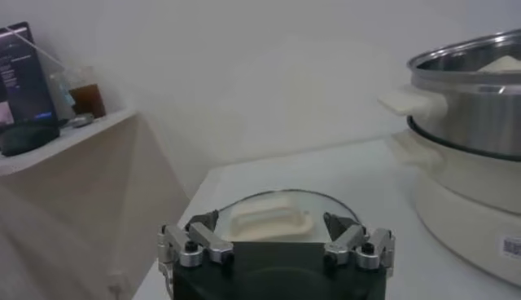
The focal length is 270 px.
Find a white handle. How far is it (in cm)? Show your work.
Location: (409, 101)
Endpoints: (378, 97), (446, 104)
Size in the image = √((446 − 378)² + (104 − 97)²) = 68 px
Actual size ≈ 7.5 cm
Depth = focal length × actual size / size in the image = 270 × 7.5 / 68 = 29.8 cm
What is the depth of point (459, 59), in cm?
37.1
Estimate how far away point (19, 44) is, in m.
0.665
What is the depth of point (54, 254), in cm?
98.4
